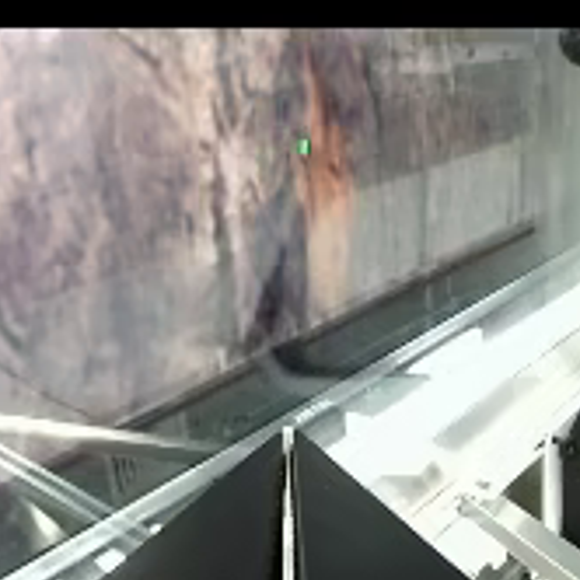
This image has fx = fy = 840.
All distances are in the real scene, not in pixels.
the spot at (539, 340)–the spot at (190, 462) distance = 34.3 centimetres
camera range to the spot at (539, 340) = 67.6 centimetres
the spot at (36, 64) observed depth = 36.6 centimetres
